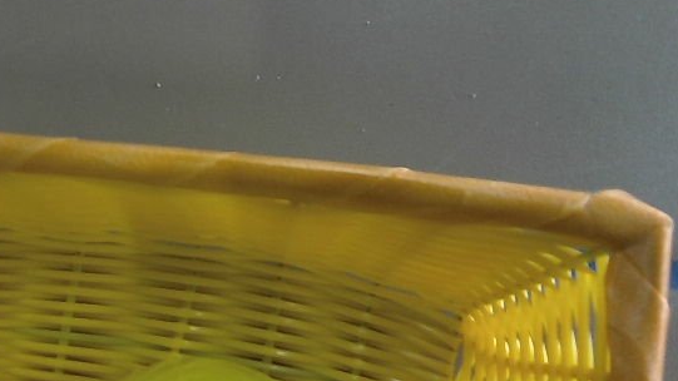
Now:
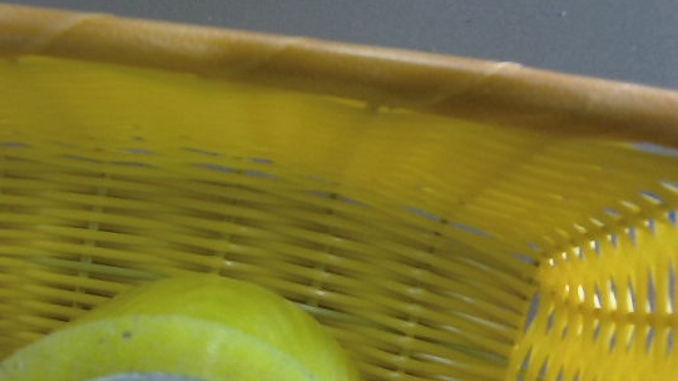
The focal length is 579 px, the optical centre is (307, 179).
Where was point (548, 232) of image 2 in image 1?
[463, 292]
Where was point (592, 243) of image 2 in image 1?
[500, 302]
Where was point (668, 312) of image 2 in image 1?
[558, 364]
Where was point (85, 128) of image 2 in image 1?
[60, 218]
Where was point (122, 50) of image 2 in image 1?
[83, 167]
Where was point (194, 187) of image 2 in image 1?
[159, 261]
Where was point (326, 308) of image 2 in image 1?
[279, 365]
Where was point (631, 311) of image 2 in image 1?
[531, 362]
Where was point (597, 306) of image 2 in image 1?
[507, 357]
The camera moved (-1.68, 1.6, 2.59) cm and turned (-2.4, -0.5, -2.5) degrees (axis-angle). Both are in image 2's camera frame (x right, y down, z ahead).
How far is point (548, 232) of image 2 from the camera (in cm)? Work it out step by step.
Same point in image 1: (463, 292)
Lens distortion: small
With the camera's turn undone = (463, 292) rotated by (2.4, 0.5, 2.5) degrees = (463, 274)
Shift in x = 463 − 548 = -85 px
Pixels from centre = 463 − 307 = 156 px
Depth = (focal length × move right − pixels from centre × move ahead) ÷ shift = (579 × (-1.68) − 156 × 2.59) ÷ (-85) = (-972.72 − 404.04) ÷ (-85) = -1376.76 ÷ (-85) = 16.2 cm
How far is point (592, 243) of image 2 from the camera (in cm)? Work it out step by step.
Same point in image 1: (500, 302)
Lens distortion: small
With the camera's turn undone = (500, 302) rotated by (2.4, 0.5, 2.5) degrees = (499, 286)
Shift in x = 499 − 592 = -93 px
Pixels from centre = 499 − 307 = 192 px
Depth = (focal length × move right − pixels from centre × move ahead) ÷ shift = (579 × (-1.68) − 192 × 2.59) ÷ (-93) = (-972.72 − 497.28) ÷ (-93) = -1470 ÷ (-93) = 15.8 cm
